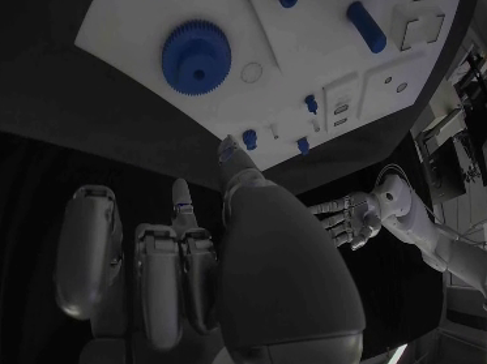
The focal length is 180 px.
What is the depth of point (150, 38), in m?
0.111
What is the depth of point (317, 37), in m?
0.115
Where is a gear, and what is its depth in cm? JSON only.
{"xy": [195, 55], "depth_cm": 11.5}
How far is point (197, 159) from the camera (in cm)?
31.3
